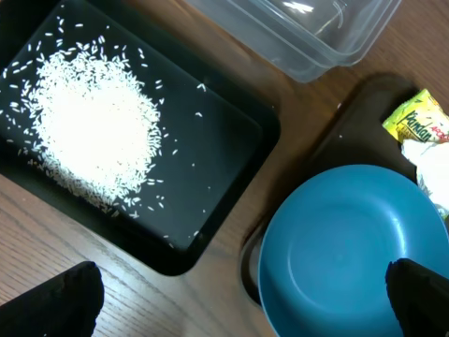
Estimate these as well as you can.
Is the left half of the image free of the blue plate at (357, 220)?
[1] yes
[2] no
[1] yes
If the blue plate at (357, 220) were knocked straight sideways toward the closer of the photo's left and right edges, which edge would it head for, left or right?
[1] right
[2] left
[1] right
